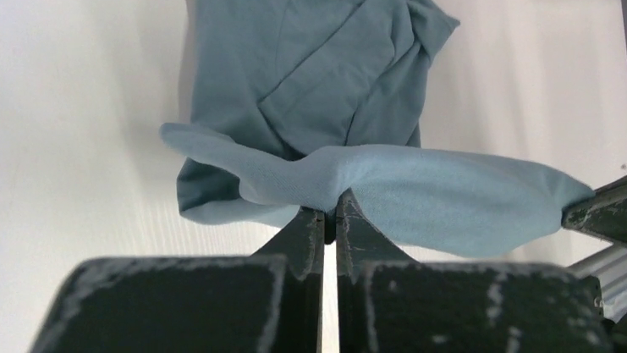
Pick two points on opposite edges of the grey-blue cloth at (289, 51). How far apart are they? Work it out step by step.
Real size ≈ 23.5 cm
Opposite edges: (196, 48), (432, 58)
Size in pixels = √((432 − 196)² + (58 − 48)²) = 236 px
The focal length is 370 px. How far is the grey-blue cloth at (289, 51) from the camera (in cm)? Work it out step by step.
Distance from the camera = focal length × real size ÷ size in pixels = 370 × 23.5 ÷ 236 = 36.8 cm
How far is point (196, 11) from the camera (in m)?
0.312
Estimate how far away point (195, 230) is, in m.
0.309
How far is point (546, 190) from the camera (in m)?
0.237
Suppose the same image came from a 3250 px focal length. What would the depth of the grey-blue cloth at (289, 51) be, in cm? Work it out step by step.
Distance from the camera = focal length × real size ÷ size in pixels = 3250 × 23.5 ÷ 236 = 323.6 cm
